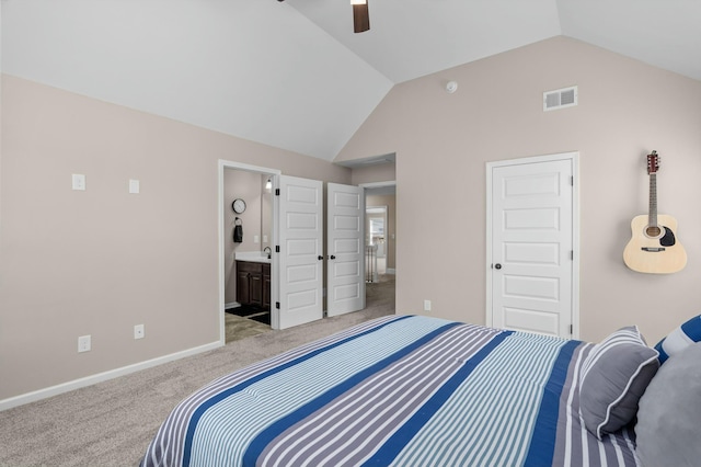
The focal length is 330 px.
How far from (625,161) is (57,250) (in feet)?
16.0

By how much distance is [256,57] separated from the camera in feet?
10.5

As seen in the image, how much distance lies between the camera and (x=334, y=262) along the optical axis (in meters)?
4.98

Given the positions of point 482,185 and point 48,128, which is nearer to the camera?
point 48,128

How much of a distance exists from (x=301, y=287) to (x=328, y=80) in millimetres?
2643

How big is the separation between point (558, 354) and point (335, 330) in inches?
118

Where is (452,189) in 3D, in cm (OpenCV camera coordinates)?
(122, -53, 396)

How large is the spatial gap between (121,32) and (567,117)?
394 centimetres

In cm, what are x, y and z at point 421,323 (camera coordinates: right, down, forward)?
(47, 60, 220)

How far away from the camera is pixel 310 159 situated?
486 centimetres

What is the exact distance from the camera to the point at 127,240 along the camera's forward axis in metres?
3.00

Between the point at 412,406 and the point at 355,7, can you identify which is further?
the point at 355,7

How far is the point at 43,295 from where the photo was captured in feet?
8.35

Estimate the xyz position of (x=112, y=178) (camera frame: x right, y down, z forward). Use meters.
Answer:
(-2.07, -0.48, 2.90)

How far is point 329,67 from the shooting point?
12.2 feet

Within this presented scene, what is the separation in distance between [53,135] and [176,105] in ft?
3.32

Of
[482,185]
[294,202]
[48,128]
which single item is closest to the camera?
[48,128]

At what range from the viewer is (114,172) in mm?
2912

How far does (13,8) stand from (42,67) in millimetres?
404

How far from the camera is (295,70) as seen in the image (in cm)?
355

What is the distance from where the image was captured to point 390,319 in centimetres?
234

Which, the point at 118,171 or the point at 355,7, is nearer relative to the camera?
the point at 355,7

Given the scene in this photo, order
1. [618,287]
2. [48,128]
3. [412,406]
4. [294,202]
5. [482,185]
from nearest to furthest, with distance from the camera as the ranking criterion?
1. [412,406]
2. [48,128]
3. [618,287]
4. [482,185]
5. [294,202]
